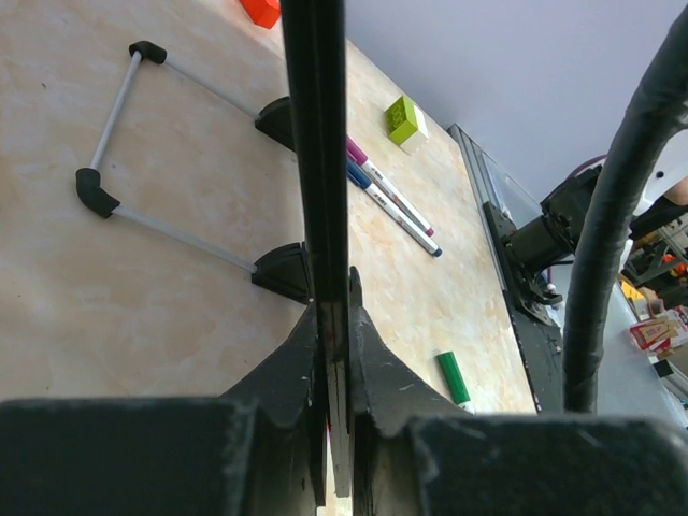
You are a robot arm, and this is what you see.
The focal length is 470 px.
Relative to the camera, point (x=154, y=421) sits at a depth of 1.2in.
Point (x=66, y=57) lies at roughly 10.1in from the camera.
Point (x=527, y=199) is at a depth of 36.2in.
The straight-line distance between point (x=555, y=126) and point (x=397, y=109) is 16.3in.
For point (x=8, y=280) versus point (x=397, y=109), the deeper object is point (x=397, y=109).
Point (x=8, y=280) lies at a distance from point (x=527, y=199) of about 35.4in.
